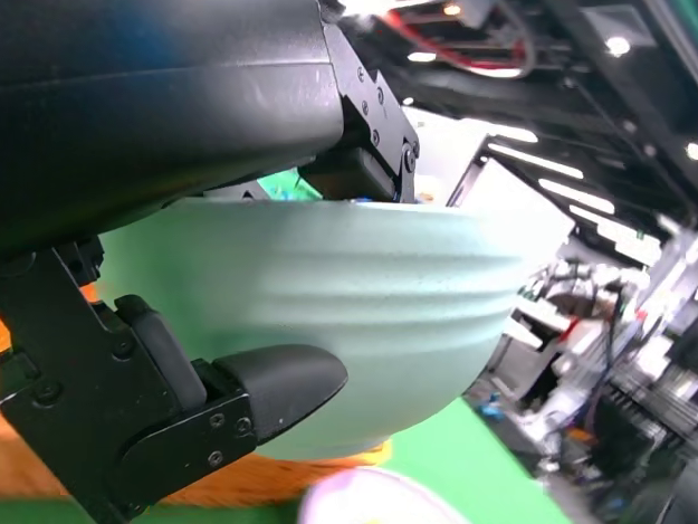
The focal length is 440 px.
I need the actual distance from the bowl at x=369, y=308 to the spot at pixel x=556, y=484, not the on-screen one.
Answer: Looks like 276.3 centimetres.
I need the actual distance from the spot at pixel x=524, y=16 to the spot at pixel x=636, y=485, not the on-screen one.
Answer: Looks like 362.4 centimetres.
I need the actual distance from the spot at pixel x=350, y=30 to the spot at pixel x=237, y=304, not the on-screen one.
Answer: Looks like 608.2 centimetres.
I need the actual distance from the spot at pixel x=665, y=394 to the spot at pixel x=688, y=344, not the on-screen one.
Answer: Looks like 34.5 centimetres.
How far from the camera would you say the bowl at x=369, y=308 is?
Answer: It's 11.2 centimetres away.
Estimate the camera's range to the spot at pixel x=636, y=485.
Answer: About 224.2 centimetres.
